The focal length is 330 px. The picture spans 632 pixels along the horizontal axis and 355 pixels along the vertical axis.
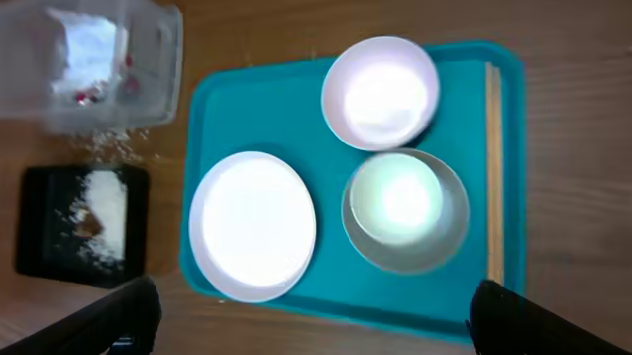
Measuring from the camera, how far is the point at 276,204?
419 millimetres

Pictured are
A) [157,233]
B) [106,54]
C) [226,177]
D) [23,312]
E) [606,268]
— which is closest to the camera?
[606,268]

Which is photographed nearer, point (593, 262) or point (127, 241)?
point (593, 262)

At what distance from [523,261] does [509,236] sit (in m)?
0.026

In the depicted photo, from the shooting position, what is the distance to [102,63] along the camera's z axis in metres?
0.525

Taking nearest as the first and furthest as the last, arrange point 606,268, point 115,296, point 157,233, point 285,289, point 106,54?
point 115,296 → point 606,268 → point 285,289 → point 157,233 → point 106,54

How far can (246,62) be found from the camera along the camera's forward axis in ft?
1.518

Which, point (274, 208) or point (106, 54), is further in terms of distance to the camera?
point (106, 54)

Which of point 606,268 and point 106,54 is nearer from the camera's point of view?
point 606,268

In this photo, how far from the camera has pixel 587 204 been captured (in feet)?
0.984

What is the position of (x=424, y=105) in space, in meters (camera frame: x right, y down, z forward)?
(0.105, -0.070, 0.317)

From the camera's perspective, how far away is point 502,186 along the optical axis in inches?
12.66

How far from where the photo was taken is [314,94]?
41.5 centimetres

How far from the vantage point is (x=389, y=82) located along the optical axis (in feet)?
1.112

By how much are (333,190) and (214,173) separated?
0.168 metres

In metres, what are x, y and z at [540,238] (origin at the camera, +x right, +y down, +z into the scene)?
(0.215, 0.059, 0.311)

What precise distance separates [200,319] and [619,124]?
527mm

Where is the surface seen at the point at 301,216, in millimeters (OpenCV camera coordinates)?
(-18, 48, 404)

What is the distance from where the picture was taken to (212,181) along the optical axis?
0.449 meters

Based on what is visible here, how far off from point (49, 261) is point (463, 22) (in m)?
0.760

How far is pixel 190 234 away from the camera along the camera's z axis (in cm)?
44.6

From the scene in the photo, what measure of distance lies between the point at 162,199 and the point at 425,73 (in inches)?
16.21

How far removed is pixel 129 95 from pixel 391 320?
0.449 m
